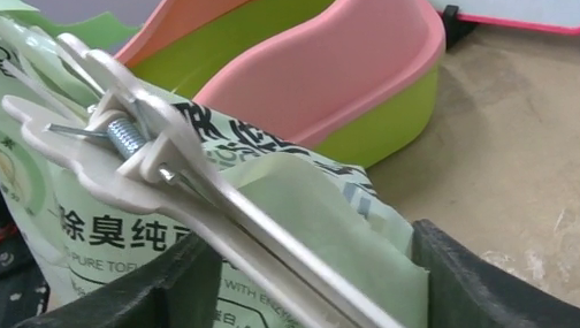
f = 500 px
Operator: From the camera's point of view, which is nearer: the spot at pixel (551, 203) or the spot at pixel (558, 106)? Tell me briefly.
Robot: The spot at pixel (551, 203), I think.
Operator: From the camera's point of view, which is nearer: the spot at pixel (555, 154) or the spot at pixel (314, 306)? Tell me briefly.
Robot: The spot at pixel (314, 306), I think.
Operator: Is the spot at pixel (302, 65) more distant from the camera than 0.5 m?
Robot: no
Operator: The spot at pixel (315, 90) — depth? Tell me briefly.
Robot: Depth: 0.352 m.
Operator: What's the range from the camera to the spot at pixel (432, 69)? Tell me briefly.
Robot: Roughly 0.373 m.
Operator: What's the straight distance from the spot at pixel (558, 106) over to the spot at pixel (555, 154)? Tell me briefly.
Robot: Roughly 0.054 m in a straight line.
